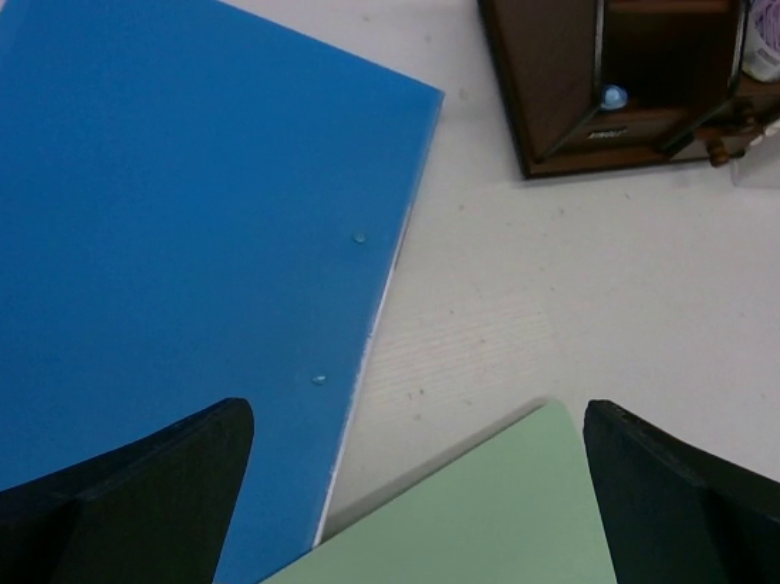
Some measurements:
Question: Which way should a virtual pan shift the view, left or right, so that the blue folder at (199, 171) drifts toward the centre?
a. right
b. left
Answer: b. left

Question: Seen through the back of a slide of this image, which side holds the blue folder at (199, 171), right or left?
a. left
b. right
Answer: b. right

